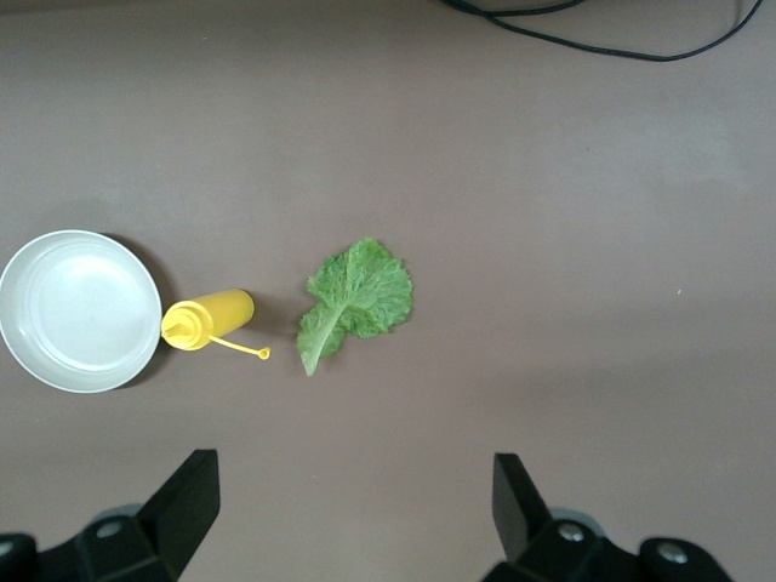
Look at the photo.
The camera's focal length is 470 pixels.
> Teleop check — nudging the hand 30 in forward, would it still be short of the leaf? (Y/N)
N
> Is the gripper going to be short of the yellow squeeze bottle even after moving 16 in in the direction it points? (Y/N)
N
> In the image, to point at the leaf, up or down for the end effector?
up
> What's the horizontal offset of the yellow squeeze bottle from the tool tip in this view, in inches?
6.5 in to the left
